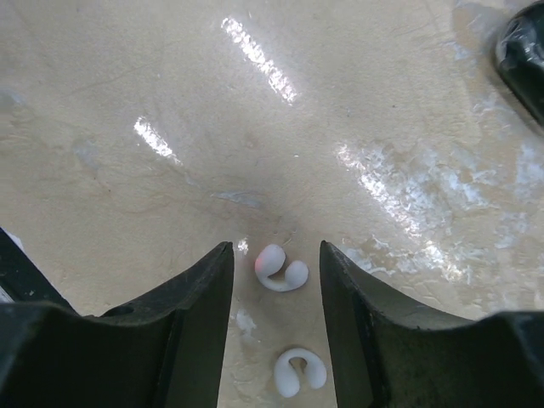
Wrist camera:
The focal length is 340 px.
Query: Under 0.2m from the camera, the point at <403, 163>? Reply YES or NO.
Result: YES.
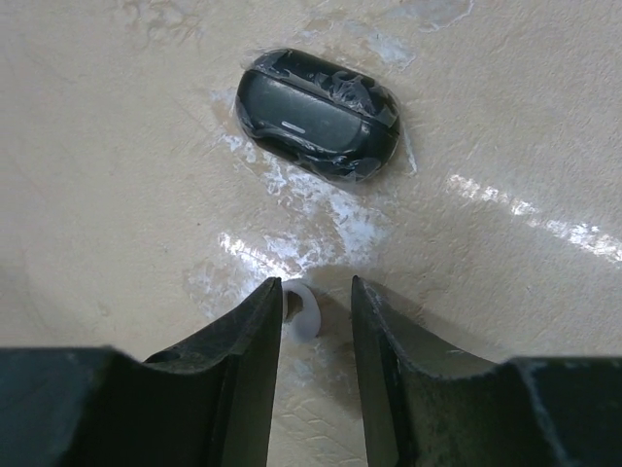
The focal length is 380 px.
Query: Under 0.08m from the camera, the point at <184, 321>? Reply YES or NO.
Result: NO.
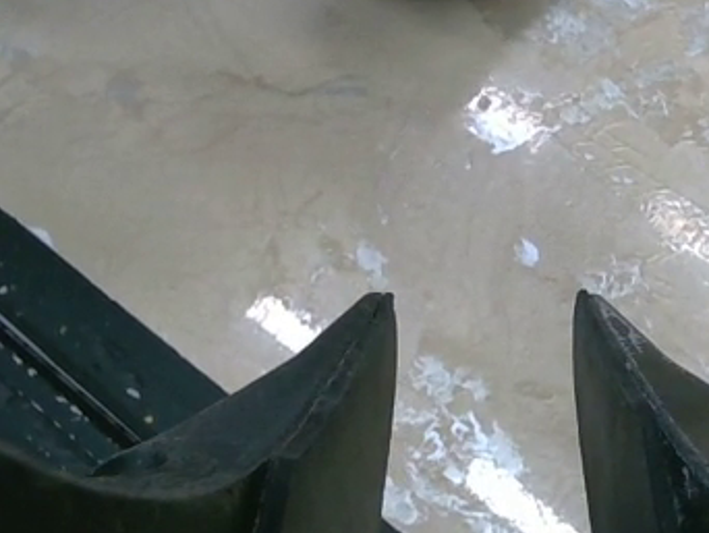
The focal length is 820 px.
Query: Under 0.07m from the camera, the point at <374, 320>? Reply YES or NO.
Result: NO.
